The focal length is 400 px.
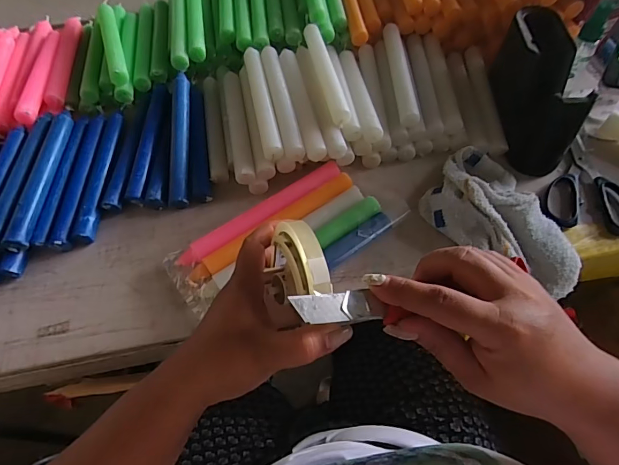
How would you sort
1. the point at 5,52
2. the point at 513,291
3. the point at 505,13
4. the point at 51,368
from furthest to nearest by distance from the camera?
the point at 5,52 > the point at 505,13 > the point at 51,368 > the point at 513,291

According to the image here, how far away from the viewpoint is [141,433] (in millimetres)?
241

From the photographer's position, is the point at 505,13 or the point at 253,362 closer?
the point at 253,362

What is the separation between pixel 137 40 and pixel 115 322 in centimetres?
43.0

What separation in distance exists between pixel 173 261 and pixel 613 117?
55.8cm

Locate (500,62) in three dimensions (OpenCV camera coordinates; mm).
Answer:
(249, -220, 515)

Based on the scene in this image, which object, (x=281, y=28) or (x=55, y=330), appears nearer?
(x=55, y=330)

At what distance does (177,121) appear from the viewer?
1.652 feet

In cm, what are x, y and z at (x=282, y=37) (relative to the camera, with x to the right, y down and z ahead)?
(-3.8, -27.7, 56.5)

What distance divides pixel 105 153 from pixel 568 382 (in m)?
0.52

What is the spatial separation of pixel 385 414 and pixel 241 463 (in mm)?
173

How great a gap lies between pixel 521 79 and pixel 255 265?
39.9cm

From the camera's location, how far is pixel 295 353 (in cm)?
23.4

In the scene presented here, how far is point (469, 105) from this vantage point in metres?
0.53

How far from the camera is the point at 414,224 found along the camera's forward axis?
443mm

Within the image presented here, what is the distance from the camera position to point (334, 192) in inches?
17.69

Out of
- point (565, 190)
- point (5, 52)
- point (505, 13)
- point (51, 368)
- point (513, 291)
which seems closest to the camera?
point (513, 291)

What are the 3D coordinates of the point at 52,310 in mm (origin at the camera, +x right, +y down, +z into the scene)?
(-265, 81, 410)

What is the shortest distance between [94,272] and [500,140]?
1.629 feet

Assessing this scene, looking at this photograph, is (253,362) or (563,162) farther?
(563,162)

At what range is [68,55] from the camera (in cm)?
59.3

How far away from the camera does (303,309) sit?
0.758 feet

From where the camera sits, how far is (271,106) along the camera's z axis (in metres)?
0.48
